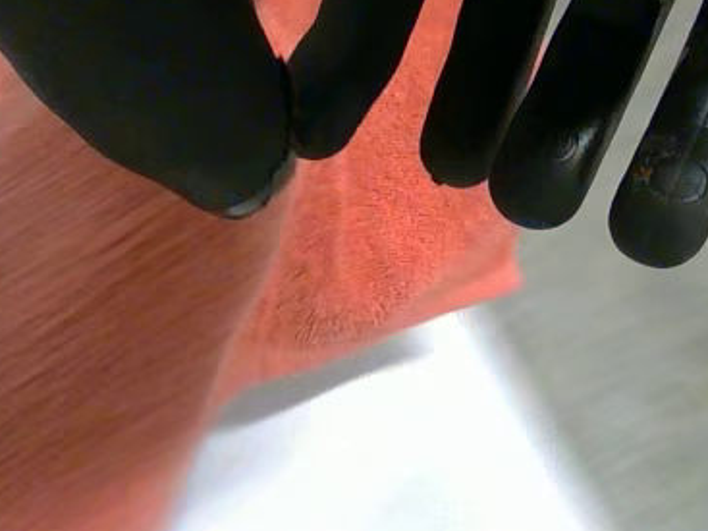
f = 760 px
How far back from the lens is the spot at pixel [421, 362]? Answer: The spot at pixel [421, 362] appears at a camera distance of 0.529 m.
Find the depth of the spot at pixel [568, 302]. Answer: Along the camera's viewing axis, the spot at pixel [568, 302] is 0.625 m out.
Give the depth of the spot at pixel [602, 323] relative to the camera. Answer: Looking through the camera, the spot at pixel [602, 323] is about 0.614 m away.
What distance is the spot at pixel [637, 514] from the camera at? Answer: The image puts the spot at pixel [637, 514] at a depth of 0.618 m.
From this vantage point, how far off is the spot at pixel [608, 199]? Answer: The distance between the lens and the spot at pixel [608, 199] is 0.602 m.
Work out how far the spot at pixel [703, 342] is from the camera's viewpoint. Answer: In this image, the depth of the spot at pixel [703, 342] is roughly 0.582 m.
depth of the spot at pixel [591, 275] Answer: The spot at pixel [591, 275] is at a depth of 0.614 m.
How far does the spot at pixel [602, 323] sit from the spot at pixel [568, 302]? Answer: The segment joining the spot at pixel [568, 302] and the spot at pixel [602, 323] has a length of 0.033 m.
